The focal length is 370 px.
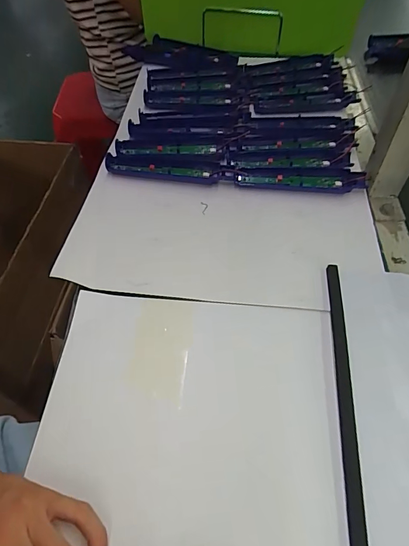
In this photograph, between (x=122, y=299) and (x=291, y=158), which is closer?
(x=122, y=299)

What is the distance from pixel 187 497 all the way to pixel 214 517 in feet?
0.086

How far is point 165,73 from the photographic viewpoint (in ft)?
2.196

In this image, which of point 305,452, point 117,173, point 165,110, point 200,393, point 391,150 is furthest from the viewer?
point 165,110

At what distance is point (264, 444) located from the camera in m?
0.327

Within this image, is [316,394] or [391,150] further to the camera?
[391,150]

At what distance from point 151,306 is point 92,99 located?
0.953m

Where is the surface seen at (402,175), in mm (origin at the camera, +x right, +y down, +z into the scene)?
(256, -127, 479)

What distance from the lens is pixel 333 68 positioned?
698mm

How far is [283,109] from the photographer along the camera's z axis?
2.035 ft

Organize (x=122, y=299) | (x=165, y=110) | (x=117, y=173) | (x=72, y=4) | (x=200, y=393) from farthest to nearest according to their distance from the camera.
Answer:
(x=72, y=4) → (x=165, y=110) → (x=117, y=173) → (x=122, y=299) → (x=200, y=393)

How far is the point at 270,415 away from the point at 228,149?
36.7 cm

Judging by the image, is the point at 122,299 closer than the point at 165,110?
Yes

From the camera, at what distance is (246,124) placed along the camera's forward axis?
0.571 m

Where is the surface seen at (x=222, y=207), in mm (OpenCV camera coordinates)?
(23, -85, 484)

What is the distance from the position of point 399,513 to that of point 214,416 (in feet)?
0.539

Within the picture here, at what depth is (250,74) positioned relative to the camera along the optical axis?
69.2 centimetres

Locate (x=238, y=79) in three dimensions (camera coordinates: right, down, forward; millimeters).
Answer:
(61, -352, 672)

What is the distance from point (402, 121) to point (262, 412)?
13.87 inches

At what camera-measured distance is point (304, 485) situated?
0.306m

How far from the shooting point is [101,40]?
936 mm

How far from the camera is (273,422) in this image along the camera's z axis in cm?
33.5

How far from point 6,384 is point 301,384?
64.9cm
